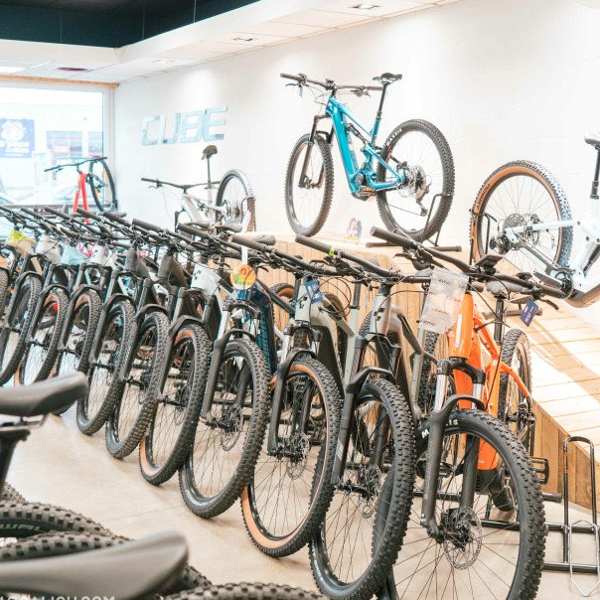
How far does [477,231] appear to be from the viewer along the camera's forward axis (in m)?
4.74

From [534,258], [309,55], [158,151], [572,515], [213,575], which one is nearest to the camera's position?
[213,575]

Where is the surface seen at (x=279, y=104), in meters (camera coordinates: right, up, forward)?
(-0.19, 1.84, 7.41)

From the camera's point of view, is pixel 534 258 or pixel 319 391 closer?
pixel 319 391

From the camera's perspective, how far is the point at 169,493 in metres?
3.42

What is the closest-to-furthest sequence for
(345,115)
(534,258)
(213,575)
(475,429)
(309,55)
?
(475,429) < (213,575) < (534,258) < (345,115) < (309,55)

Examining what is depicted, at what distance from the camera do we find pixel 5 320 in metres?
4.98

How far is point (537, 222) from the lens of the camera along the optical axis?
432 cm

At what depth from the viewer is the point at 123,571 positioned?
844 mm

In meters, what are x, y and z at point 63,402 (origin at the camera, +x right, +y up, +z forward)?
(-0.38, -0.16, 1.25)

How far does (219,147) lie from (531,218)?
15.8ft

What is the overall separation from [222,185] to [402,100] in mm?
2141

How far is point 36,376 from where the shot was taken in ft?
14.2

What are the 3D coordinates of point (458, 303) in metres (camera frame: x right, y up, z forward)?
(0.49, -0.01, 2.45)

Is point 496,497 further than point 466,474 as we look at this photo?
Yes

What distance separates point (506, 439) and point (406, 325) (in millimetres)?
1093

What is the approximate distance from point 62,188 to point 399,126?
7.26 meters

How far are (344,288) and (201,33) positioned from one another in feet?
12.0

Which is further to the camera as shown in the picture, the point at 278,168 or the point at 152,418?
the point at 278,168

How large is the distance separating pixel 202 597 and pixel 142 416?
258cm

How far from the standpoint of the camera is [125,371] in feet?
12.4

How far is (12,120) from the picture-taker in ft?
34.2

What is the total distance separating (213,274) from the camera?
12.5 ft
